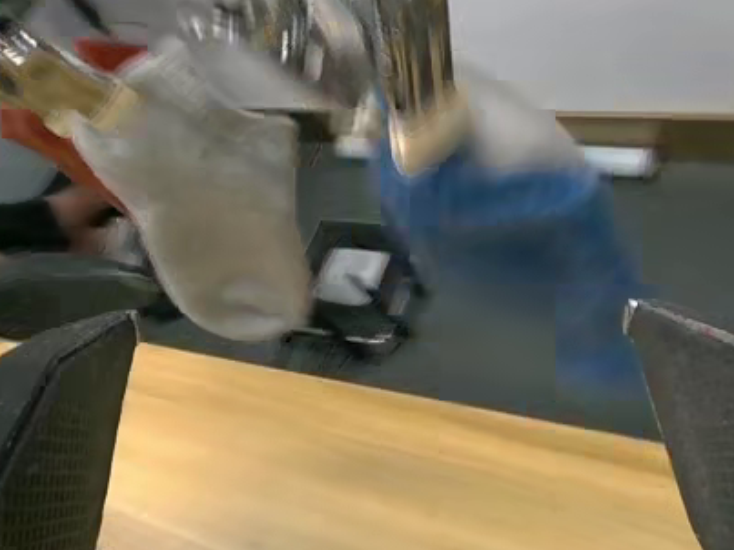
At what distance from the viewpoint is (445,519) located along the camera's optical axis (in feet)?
1.088

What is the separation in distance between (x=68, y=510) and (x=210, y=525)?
319 millimetres

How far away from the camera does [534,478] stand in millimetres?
326

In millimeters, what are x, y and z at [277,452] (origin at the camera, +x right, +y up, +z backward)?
(-48, -95, -382)

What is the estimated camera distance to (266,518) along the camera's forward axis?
365 mm

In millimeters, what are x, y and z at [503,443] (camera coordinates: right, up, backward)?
(63, -78, -339)

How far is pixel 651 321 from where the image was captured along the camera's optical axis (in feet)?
0.342

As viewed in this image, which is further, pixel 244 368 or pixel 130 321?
pixel 244 368

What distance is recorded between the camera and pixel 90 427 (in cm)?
8.5

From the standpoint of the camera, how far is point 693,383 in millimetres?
92

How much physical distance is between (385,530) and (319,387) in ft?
0.288

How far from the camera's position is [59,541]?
7.4 centimetres

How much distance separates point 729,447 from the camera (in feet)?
0.275

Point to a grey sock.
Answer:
[204, 208]

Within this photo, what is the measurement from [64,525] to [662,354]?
0.079 m

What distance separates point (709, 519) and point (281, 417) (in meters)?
0.321
